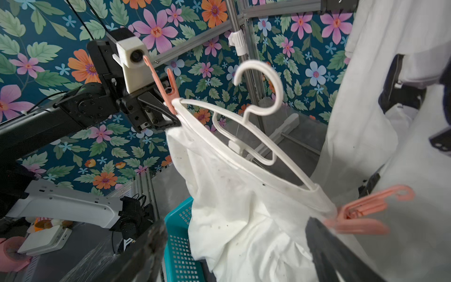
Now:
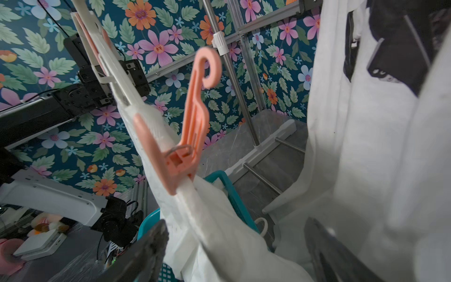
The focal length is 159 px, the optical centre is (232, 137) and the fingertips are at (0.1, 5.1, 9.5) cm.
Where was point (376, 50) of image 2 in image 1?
[444, 130]
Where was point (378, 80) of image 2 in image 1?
[438, 151]
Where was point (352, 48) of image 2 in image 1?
[395, 88]
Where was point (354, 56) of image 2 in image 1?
[395, 96]
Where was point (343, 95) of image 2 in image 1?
[373, 122]
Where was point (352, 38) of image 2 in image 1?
[397, 79]
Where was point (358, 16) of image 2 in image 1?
[409, 63]
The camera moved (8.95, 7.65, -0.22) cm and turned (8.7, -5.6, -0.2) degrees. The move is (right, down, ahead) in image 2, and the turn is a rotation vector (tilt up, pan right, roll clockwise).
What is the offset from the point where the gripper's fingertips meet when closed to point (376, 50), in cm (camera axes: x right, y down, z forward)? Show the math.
In image 1: (444, 130)
Lens distortion: small
Without the rotation = (444, 130) rotated by (-8.7, 5.6, 0.2) degrees = (495, 156)
Parallax in x = 495 − 376 = 119 px
Pixels from centre = 495 − 232 = 263 px
Depth = (focal length × move right − pixels from centre × move ahead) ÷ parallax = (159 × 8.95 − 263 × (-0.22)) ÷ 119 = (1423.05 − (-57.86)) ÷ 119 = 1480.91 ÷ 119 = 12.4 cm
Right of the camera ≈ 11.2 cm
Down from the camera ≈ -6.4 cm
From the fingertips = (right, down, depth) − fingertips = (11.2, -6.4, 12.4) − (0.1, 5.1, 9.5) = (11.1, -11.5, 2.9) cm
Between the fingers? no
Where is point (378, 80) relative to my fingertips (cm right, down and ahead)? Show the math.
In image 1: (438, 151)
Lens distortion: small
Without the rotation = (438, 151) rotated by (-8.7, 5.6, 0.2) degrees = (493, 181)
Parallax in x = 493 − 378 = 115 px
Pixels from centre = 493 − 232 = 261 px
Depth = (focal length × move right − pixels from centre × move ahead) ÷ parallax = (159 × 8.95 − 261 × (-0.22)) ÷ 115 = (1423.05 − (-57.42)) ÷ 115 = 1480.47 ÷ 115 = 12.9 cm
Right of the camera ≈ 11.9 cm
Down from the camera ≈ -4.4 cm
From the fingertips = (right, down, depth) − fingertips = (11.9, -4.4, 12.9) − (0.1, 5.1, 9.5) = (11.8, -9.5, 3.4) cm
Between the fingers? no
